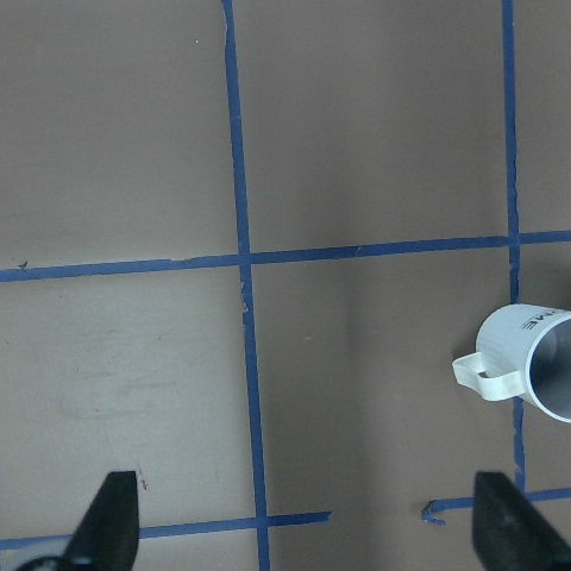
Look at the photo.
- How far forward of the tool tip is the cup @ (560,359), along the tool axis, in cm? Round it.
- 32 cm
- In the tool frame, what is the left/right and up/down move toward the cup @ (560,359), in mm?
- 246 mm right, 40 mm down
